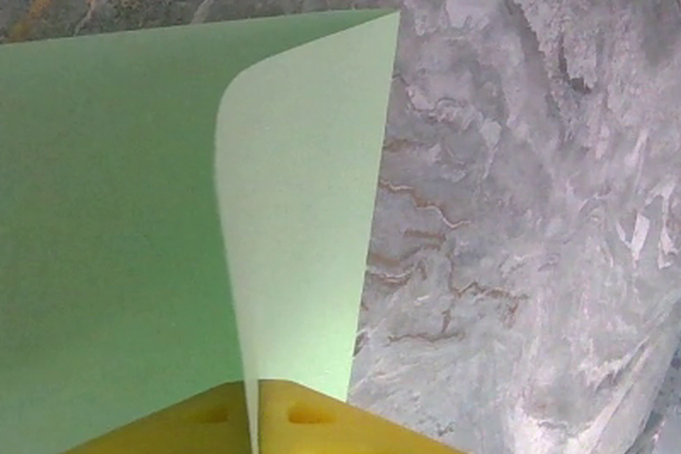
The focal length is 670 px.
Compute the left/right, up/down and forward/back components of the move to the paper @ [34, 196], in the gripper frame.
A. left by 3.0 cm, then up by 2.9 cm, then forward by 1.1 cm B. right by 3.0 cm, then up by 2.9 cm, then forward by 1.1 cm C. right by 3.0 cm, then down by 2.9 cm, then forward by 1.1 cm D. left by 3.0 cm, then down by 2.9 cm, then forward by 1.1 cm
A.

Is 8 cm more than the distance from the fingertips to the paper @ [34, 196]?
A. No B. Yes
B.

